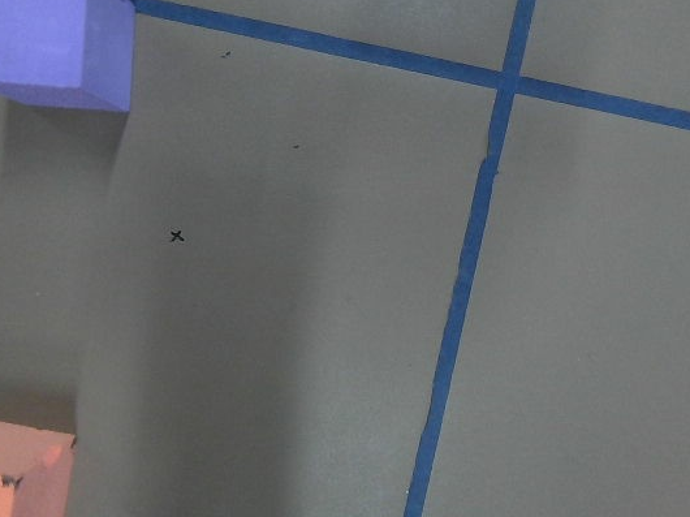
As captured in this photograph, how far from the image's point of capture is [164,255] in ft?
1.14

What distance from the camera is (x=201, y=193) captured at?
1.133 feet

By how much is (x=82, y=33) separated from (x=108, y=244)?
118mm

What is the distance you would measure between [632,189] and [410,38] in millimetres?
153

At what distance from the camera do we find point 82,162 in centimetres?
34.6

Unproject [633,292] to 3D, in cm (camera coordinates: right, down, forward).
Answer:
(16.6, 2.0, 34.3)

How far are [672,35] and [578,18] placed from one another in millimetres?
55

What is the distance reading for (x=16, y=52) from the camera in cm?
28.4

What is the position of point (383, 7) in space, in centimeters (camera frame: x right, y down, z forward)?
(2.2, -14.3, 33.8)

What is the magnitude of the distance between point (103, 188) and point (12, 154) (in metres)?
0.06

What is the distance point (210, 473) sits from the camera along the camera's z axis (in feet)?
1.16

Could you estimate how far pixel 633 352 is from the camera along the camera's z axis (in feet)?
1.13

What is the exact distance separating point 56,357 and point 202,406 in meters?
0.09

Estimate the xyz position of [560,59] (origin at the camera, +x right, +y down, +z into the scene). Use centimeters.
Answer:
(12.3, -11.3, 33.7)

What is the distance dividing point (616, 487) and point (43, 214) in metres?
0.37

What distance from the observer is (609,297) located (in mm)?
343

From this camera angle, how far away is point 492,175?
1.118 ft

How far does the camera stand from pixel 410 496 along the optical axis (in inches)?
13.84
